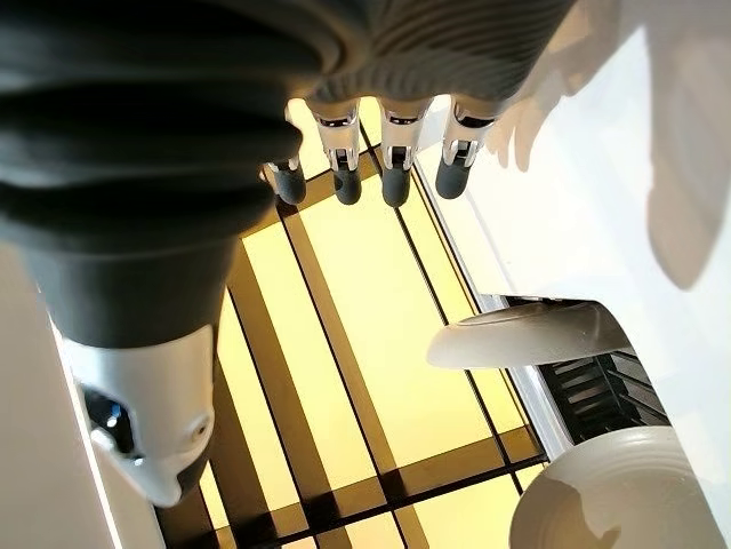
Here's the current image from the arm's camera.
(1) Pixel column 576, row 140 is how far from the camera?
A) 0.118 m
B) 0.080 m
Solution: A
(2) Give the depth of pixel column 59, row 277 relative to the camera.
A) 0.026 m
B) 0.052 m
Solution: B
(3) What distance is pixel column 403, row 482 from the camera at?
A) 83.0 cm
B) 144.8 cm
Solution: A
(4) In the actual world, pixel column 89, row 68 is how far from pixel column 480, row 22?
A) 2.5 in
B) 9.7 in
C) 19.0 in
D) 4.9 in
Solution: A
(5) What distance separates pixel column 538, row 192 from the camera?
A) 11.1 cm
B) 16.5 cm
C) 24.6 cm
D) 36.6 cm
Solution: B
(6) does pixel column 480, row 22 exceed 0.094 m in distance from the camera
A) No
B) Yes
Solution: A
